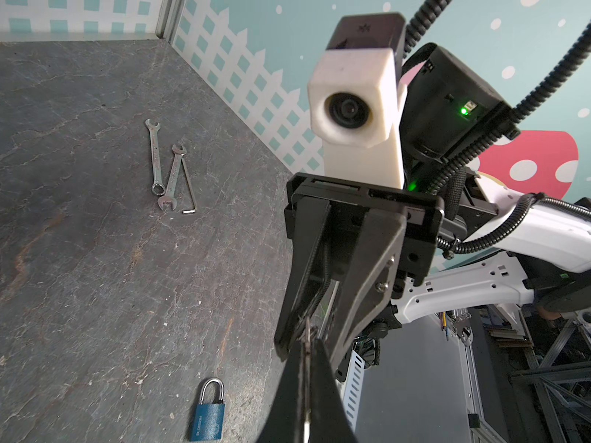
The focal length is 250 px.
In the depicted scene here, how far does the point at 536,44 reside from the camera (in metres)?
0.42

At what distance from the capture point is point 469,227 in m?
0.24

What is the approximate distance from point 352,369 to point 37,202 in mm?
565

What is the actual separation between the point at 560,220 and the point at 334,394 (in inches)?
14.04

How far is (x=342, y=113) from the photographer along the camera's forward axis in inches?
4.32

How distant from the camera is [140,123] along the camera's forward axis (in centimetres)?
48.2

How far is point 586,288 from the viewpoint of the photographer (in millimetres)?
281

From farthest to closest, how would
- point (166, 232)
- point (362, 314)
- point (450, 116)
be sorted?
point (166, 232)
point (450, 116)
point (362, 314)

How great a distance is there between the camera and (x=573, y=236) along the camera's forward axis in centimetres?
26.6

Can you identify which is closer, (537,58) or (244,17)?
(537,58)

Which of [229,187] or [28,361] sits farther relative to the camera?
[229,187]

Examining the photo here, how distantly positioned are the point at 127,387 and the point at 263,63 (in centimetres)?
65.5

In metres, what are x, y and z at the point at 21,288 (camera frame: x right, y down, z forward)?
(-0.305, 0.070, 0.291)

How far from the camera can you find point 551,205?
277 mm

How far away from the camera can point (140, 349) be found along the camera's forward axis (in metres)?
0.33

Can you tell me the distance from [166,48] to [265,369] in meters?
0.73

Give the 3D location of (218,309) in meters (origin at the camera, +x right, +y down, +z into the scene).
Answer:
(-0.123, 0.131, 0.407)

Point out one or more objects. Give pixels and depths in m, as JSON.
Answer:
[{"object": "small metal key", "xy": [307, 337], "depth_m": 0.096}, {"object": "hex key", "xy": [194, 199], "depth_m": 0.470}]
